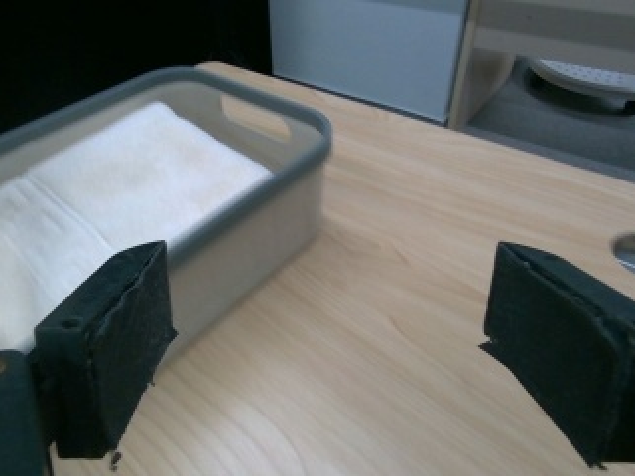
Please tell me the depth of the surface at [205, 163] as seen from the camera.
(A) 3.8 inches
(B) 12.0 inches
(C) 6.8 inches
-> (B) 12.0 inches
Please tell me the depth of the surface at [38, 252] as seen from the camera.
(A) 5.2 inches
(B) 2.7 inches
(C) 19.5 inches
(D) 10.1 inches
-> (D) 10.1 inches
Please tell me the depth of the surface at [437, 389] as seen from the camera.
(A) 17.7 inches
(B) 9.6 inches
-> (B) 9.6 inches
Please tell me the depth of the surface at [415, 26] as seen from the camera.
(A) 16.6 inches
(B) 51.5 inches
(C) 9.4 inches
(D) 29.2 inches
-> (B) 51.5 inches
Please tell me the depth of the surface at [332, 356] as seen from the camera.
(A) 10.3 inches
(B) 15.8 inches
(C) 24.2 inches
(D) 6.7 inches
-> (A) 10.3 inches
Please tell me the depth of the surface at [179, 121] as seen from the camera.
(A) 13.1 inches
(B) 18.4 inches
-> (A) 13.1 inches
